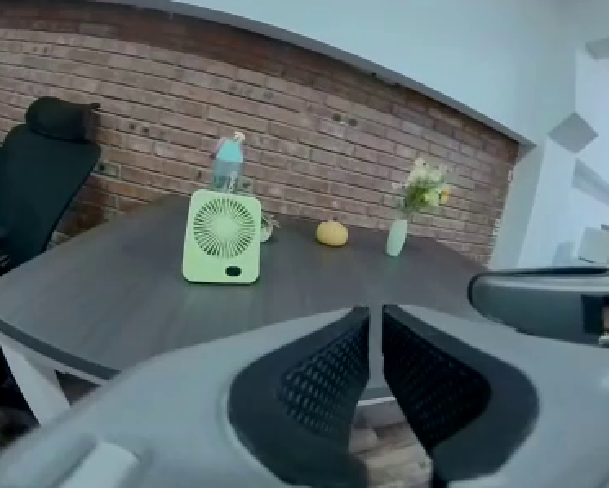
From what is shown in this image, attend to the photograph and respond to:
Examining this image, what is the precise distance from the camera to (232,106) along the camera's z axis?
0.879 metres

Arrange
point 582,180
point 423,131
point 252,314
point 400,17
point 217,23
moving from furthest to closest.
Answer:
1. point 582,180
2. point 423,131
3. point 217,23
4. point 400,17
5. point 252,314

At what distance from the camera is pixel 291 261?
62.6 centimetres

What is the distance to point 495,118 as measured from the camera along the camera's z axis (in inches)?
33.08

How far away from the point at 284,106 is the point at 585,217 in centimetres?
256.5

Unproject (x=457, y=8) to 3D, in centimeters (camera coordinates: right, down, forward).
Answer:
(63.4, -105.6, 63.8)

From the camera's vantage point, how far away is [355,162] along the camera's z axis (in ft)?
3.261

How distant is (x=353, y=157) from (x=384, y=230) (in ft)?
1.230

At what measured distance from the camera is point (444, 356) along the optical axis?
69mm

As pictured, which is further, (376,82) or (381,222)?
(381,222)

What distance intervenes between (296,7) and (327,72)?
0.286 meters

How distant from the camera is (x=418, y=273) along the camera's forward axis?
683 mm

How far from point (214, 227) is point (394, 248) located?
55.8cm

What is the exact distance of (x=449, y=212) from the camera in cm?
112.9

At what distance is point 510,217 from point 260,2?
64.89 inches

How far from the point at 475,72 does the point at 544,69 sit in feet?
2.088

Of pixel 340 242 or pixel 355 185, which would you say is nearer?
pixel 340 242

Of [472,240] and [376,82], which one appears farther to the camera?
[472,240]

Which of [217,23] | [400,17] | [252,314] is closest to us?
[252,314]

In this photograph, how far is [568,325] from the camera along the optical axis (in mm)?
69

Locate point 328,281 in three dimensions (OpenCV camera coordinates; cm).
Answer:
(5.2, 8.4, 56.1)

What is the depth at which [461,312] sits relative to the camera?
0.477 metres

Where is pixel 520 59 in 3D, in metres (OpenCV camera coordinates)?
(1.101, -0.954, 0.726)
